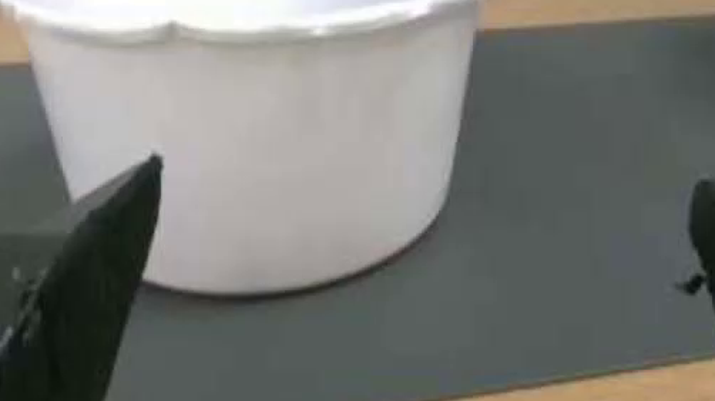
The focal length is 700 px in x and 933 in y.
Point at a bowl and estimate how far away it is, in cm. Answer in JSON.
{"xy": [257, 100], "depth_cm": 25.0}
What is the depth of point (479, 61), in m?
0.535
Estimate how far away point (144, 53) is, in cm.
24.4
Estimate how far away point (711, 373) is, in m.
0.258
